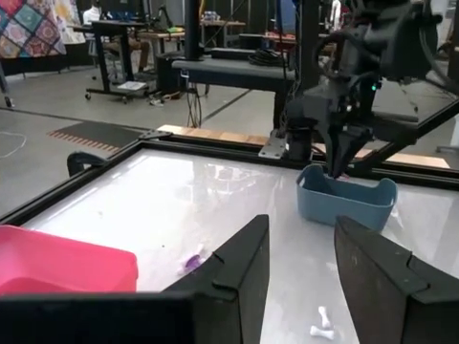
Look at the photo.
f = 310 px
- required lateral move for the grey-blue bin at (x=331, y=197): right
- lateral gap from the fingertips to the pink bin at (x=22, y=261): 30.0cm left
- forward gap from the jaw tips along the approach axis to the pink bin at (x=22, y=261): 19.8cm
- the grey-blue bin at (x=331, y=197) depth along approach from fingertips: 32.4cm
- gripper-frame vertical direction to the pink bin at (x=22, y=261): down
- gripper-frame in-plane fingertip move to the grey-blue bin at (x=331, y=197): 7.2cm right, then 13.3cm down
